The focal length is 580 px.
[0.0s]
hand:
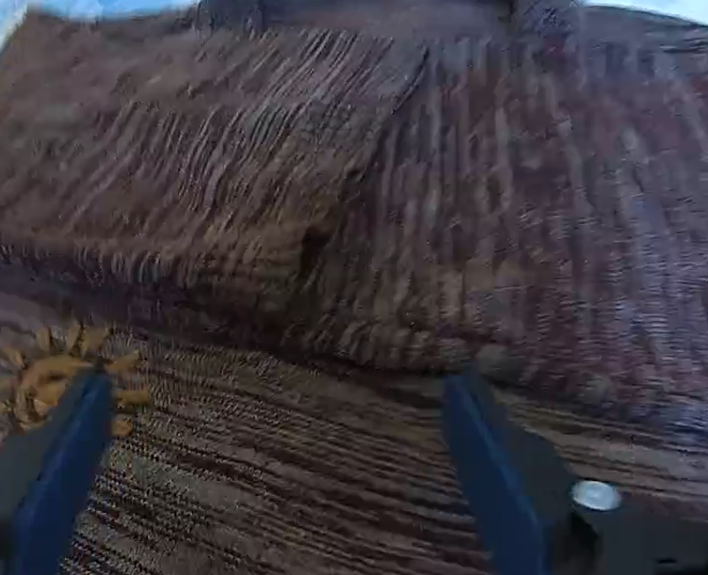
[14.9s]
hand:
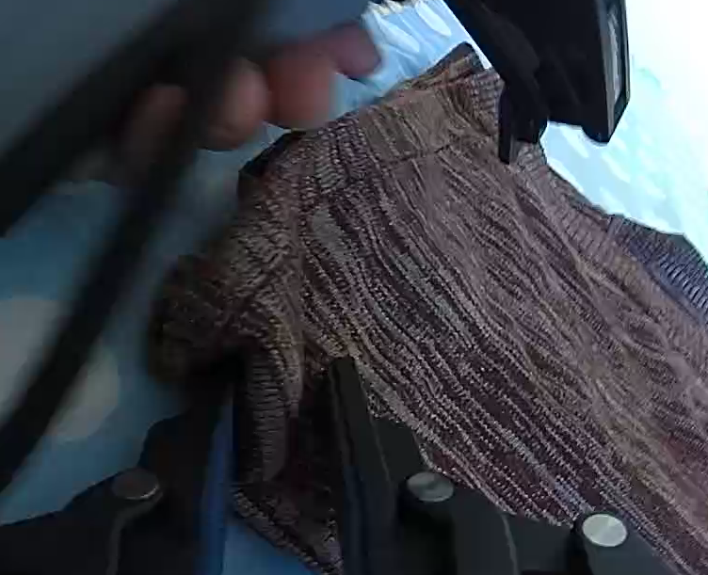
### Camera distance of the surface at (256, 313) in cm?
10.4 centimetres

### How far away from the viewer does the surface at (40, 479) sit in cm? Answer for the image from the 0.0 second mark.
7.3 centimetres

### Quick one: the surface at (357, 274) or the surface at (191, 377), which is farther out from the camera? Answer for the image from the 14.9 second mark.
the surface at (357, 274)

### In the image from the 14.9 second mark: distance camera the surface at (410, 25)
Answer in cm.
31.3 centimetres

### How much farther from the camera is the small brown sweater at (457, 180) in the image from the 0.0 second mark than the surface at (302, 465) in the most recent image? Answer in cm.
5.5 centimetres

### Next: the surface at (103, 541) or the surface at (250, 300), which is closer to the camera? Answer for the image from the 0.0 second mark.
the surface at (103, 541)

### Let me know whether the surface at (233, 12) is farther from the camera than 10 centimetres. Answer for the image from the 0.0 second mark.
yes

